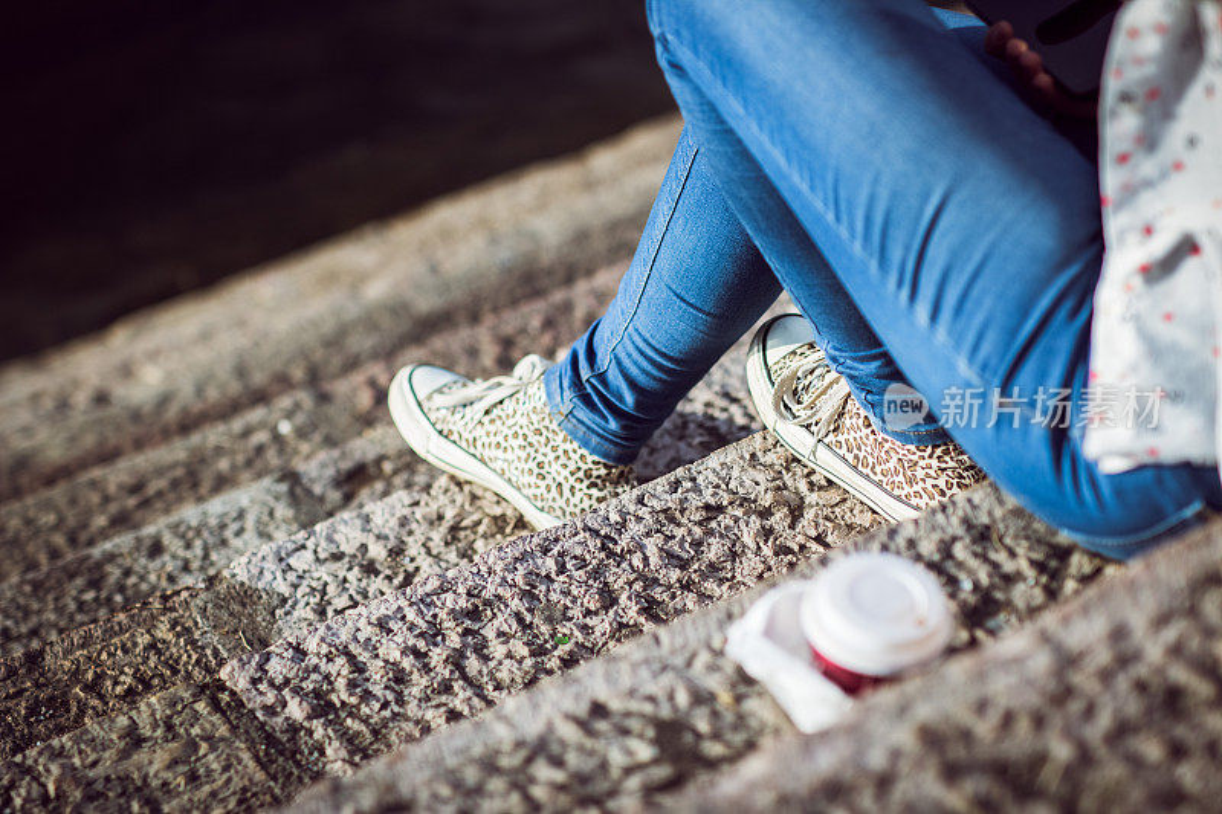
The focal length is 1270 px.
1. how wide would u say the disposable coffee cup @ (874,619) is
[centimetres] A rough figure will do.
9 centimetres or so.
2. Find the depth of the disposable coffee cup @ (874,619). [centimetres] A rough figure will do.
That's 79 centimetres.
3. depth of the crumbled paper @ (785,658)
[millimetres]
Looks like 815 millimetres.
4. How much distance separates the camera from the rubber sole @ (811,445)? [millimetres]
1116 millimetres.
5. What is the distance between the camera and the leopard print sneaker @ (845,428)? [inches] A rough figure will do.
I'd estimate 43 inches.
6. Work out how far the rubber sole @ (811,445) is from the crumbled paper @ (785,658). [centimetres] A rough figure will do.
33 centimetres
